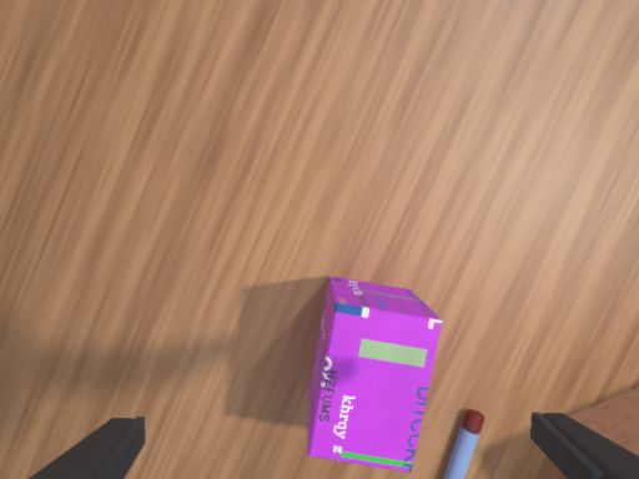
For alignment with the spot at (439, 236), is a left correction of the hand required?
no
what's the in-plane offset to the spot at (584, 77) from the tool tip's line
Use a full sentence.
Aiming the tool tip at the spot at (584, 77) without moving forward requires 12.7 centimeters right and 11.0 centimeters up.
Calculate the gripper-frame translation, excluding approach, that aligns the gripper with the spot at (428, 117). Use a full sentence.
The gripper is lined up with the spot at (428, 117) once it moves 5.2 centimeters right and 9.1 centimeters up.
What's the approach distance from the fingertips to the spot at (439, 236)? Use a full sentence.
The forward offset of the spot at (439, 236) from the gripper's fingertips along the gripper's pointing direction is 12.8 centimeters.
How far in front of the tool tip does the box at (371, 374) sit along the gripper's pointing direction, ignoring sideways offset? Use a full sentence.
For the fingertips to be even with the box at (371, 374), the arm must advance 6.6 centimeters.
Along the approach axis only, how far from the fingertips to the spot at (584, 77)? Use a full sentence.
Along the tool axis, the spot at (584, 77) sits beyond the tool tip by 12.7 centimeters.
From the tips of the fingers, how far forward along the approach axis is the spot at (428, 117)? Use a full sentence.
Looking down the gripper's axis, the fingertips are behind the spot at (428, 117) by 12.9 centimeters.
Relative to my fingertips, how far to the side is the box at (371, 374)? Use a full sentence.
The TCP must translate sideways to align with the box at (371, 374), by 1.7 centimeters right.
